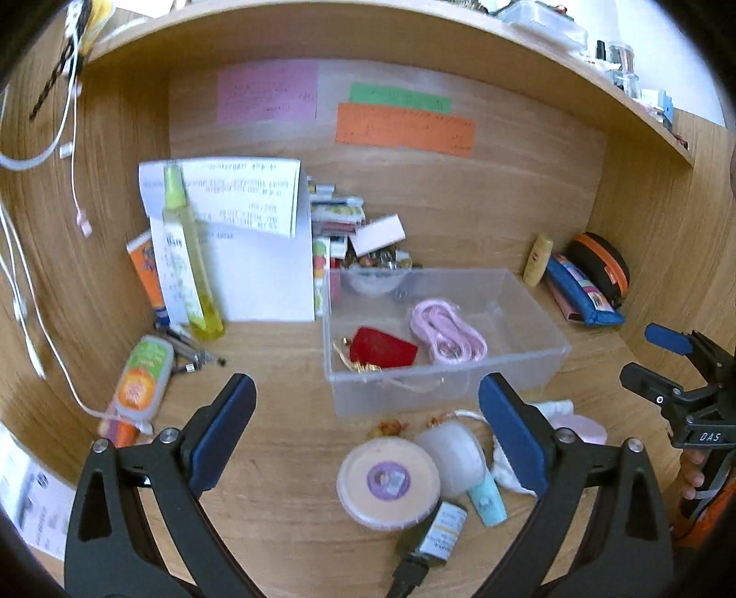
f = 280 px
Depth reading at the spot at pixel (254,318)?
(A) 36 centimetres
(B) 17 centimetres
(A) 36 centimetres
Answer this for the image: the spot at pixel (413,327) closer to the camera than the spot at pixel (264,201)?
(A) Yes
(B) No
(B) No
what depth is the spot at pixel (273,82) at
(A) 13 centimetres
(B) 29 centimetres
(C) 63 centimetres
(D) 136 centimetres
(B) 29 centimetres
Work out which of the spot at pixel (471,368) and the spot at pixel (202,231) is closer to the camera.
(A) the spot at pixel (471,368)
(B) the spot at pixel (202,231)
(A) the spot at pixel (471,368)
